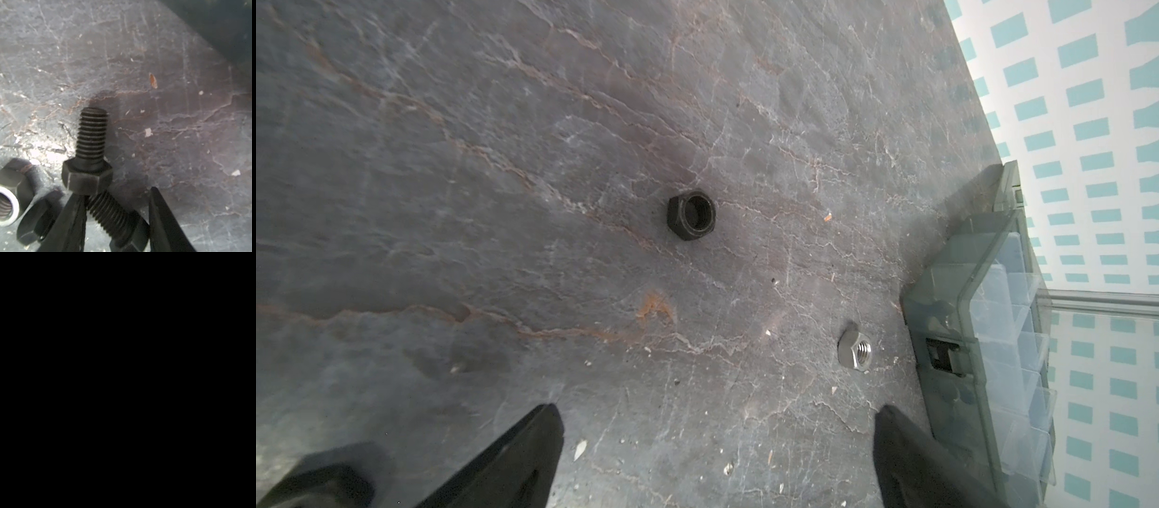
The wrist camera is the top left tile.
> What distance lies between the black screw at pixel <110, 215> and the tips of the gripper?
Roughly 1 cm.
